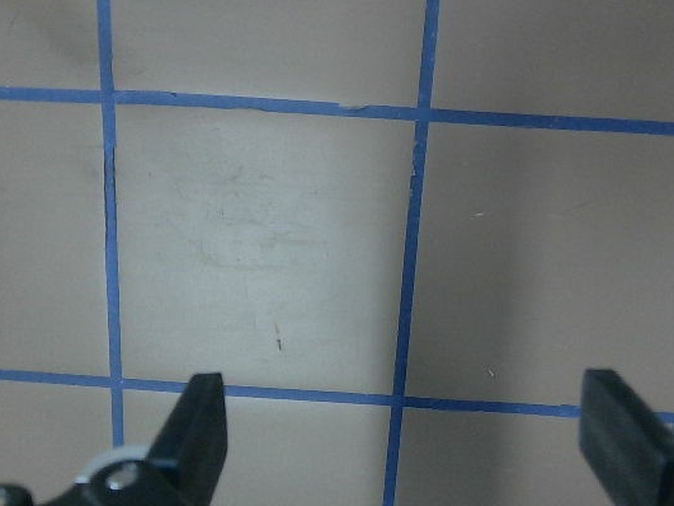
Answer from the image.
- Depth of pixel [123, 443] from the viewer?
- 52.4 cm
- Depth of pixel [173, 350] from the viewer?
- 50.0 cm
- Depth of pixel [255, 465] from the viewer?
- 52.3 cm
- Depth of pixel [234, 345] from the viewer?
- 49.6 cm
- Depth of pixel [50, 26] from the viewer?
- 44.0 cm
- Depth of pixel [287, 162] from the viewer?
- 45.5 cm
